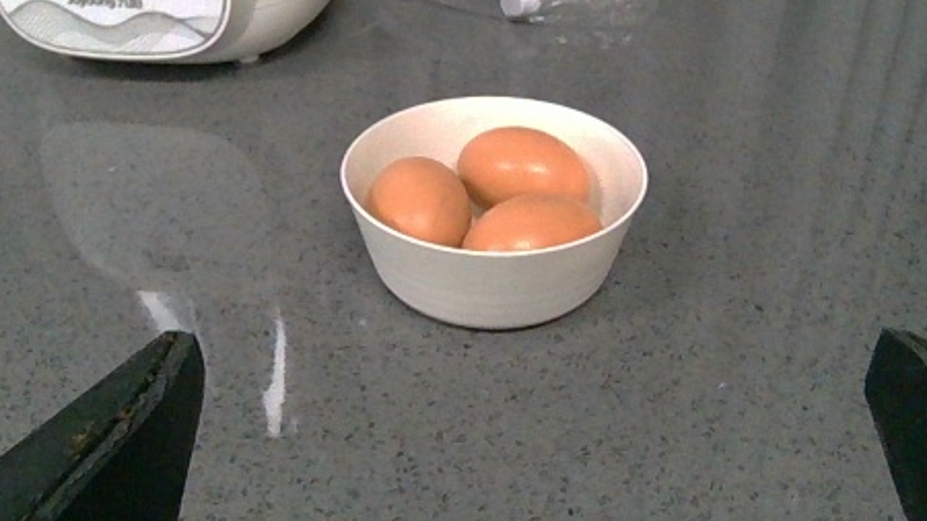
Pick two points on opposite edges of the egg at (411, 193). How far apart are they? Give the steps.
Physical size ~ 4.2 cm
Edge pixels: (377, 176), (470, 222)
Apparent size = sqrt((470 - 377)**2 + (222 - 176)**2) = 104 px
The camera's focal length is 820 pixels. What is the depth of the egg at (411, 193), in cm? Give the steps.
Distance = focal length * physical size / apparent size = 820 * 4.2 / 104 = 33.1 cm
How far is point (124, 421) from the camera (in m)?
0.08
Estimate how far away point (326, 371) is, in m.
0.29
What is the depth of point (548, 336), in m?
0.31
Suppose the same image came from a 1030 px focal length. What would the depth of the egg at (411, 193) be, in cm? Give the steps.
Distance = focal length * physical size / apparent size = 1030 * 4.2 / 104 = 41.6 cm
